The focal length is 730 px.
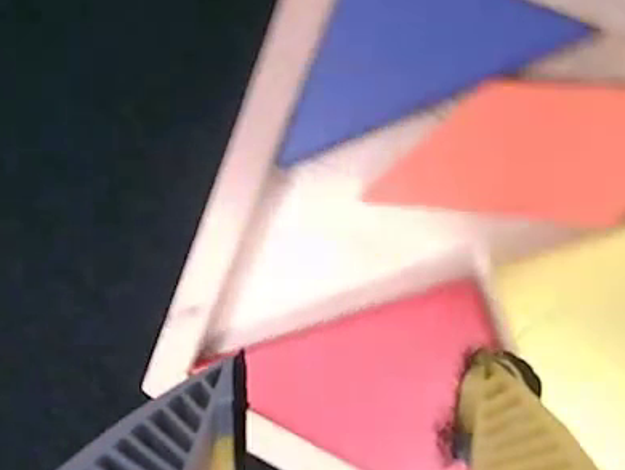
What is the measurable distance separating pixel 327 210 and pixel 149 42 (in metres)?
0.055

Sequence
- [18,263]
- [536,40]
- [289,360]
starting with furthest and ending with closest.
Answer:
1. [18,263]
2. [289,360]
3. [536,40]

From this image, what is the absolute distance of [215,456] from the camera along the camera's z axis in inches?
4.35

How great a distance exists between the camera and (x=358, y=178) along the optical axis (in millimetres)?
156

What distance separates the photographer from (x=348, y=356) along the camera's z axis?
6.30 inches

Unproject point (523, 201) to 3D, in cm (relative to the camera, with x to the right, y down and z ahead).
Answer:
(4.2, -0.7, 14.7)

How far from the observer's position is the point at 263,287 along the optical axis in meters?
0.166

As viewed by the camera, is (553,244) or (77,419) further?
(77,419)

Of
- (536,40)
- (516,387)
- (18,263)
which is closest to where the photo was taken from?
(516,387)

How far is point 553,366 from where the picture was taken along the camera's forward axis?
14.8cm

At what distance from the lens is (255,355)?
16.5 centimetres

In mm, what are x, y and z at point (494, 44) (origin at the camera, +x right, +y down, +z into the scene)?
(34, -36, 142)

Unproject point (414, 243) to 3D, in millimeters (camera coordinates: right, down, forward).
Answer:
(21, 2, 155)

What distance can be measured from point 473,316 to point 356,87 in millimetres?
53

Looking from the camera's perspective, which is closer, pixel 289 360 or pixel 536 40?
pixel 536 40

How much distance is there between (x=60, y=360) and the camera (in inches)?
7.33

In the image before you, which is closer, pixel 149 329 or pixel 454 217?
pixel 454 217

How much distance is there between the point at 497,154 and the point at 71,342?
114 millimetres

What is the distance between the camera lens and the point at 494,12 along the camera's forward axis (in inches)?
5.56

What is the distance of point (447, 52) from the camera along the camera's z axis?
14.4cm

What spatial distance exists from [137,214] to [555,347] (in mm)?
98

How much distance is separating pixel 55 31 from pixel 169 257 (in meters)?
0.058

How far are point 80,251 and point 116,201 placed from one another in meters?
0.017
